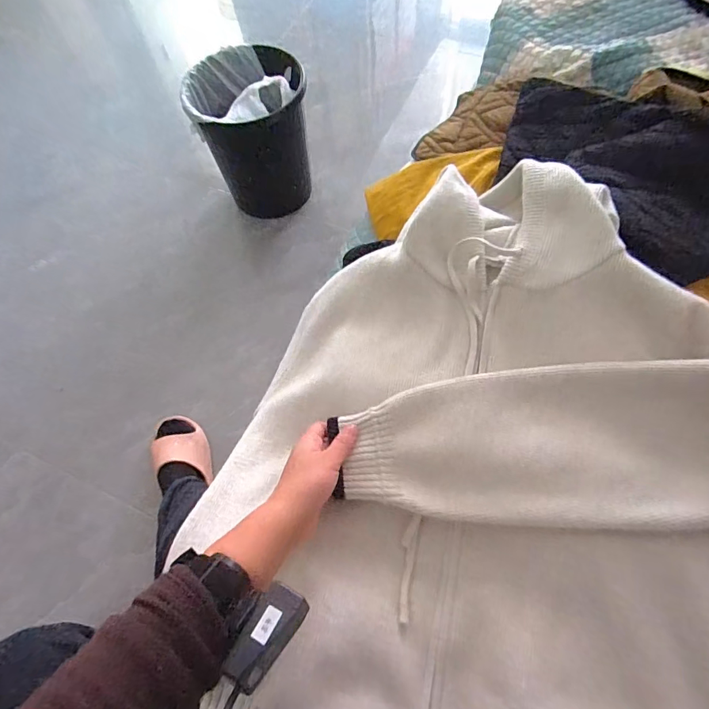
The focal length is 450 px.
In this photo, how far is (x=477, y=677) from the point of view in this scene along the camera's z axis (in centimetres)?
40.7

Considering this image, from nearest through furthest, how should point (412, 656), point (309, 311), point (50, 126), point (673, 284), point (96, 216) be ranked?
point (412, 656) < point (673, 284) < point (309, 311) < point (96, 216) < point (50, 126)

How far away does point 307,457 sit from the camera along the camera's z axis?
17.49 inches

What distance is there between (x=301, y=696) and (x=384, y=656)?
78 mm

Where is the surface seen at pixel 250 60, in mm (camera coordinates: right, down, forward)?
(-241, -681, 1048)

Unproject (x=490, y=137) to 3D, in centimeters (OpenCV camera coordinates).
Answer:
(21.5, -34.4, 71.7)

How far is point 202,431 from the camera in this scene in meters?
0.94

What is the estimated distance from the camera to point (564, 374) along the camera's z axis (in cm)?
45.0

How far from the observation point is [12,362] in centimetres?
116.3

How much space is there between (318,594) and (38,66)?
6.839 ft

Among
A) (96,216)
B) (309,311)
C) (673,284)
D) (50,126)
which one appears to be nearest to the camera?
(673,284)

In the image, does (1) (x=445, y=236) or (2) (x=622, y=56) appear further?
(2) (x=622, y=56)

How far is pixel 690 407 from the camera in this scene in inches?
16.69

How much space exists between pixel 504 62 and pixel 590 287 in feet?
1.95

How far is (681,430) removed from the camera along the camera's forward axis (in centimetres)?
42.4

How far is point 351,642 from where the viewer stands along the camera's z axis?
1.347 ft

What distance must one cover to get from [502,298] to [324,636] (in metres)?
0.38

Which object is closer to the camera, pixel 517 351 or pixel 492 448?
pixel 492 448

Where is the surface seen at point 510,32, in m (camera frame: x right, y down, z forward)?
(0.290, -0.598, 0.841)

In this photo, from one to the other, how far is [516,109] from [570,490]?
23.81 inches

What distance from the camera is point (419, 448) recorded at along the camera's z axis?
1.526 feet

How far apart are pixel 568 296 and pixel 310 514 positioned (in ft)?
1.14
